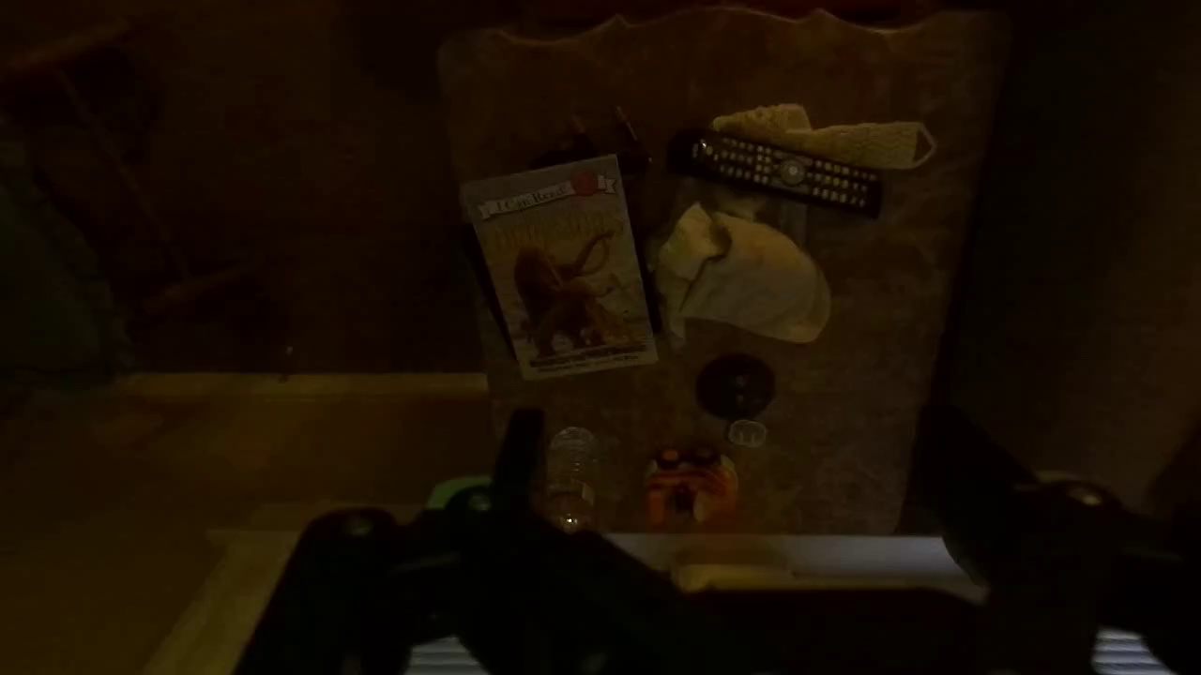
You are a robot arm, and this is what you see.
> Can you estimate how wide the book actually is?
About 6 inches
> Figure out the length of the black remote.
About 9 inches
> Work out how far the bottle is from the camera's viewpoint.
About 33 inches
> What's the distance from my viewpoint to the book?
About 26 inches
